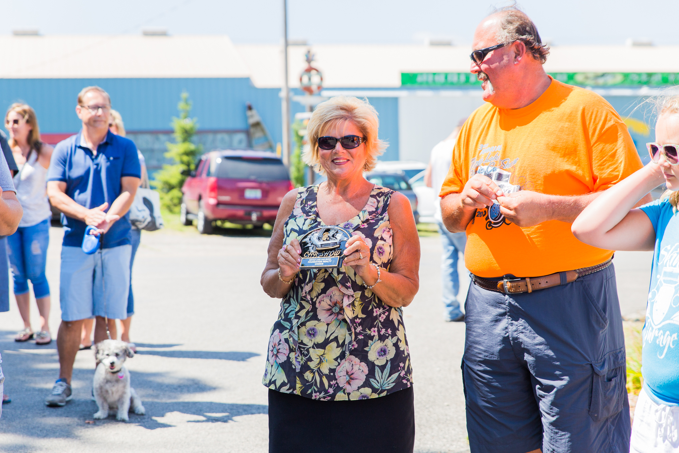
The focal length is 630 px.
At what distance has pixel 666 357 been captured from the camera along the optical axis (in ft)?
6.31

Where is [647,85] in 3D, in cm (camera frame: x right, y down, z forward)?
(1624, -742, 3303)

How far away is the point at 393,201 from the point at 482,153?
424 mm

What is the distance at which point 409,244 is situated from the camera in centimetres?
270

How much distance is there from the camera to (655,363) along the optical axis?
6.41 feet

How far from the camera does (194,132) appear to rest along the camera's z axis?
80.5ft

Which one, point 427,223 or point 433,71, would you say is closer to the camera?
point 427,223

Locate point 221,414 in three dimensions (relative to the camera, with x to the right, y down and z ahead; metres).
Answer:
(-0.80, 1.28, 4.26)

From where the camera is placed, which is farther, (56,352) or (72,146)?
(56,352)

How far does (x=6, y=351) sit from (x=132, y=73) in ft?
91.2

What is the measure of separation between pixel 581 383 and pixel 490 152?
3.15 ft

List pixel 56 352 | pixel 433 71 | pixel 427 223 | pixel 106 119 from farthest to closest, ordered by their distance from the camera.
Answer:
pixel 433 71, pixel 427 223, pixel 56 352, pixel 106 119

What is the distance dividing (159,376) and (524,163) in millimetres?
3683

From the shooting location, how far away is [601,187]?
2371mm

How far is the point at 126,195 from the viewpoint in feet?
14.8

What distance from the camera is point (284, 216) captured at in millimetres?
2787

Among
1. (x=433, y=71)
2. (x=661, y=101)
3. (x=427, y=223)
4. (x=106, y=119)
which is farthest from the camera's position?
(x=433, y=71)

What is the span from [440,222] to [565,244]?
4.23 metres

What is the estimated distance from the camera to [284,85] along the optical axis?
799 inches

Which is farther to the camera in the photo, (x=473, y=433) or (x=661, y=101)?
(x=473, y=433)

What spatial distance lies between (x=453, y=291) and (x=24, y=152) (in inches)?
172

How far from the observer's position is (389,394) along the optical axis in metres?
2.56

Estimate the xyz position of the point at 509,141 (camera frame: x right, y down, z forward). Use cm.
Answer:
(68, -34, 251)
